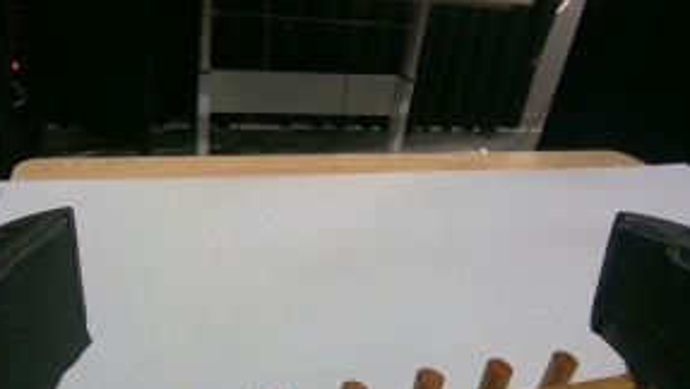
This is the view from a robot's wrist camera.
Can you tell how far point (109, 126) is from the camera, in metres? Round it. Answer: 1.8 m.
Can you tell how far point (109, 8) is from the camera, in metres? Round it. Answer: 1.6 m.
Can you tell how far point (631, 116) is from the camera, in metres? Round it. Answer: 1.5 m.
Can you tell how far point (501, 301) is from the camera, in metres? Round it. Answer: 0.4 m.
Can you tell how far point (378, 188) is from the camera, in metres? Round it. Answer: 0.5 m.
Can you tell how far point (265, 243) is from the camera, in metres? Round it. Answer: 0.4 m.
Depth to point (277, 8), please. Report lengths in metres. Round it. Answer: 2.0 m.
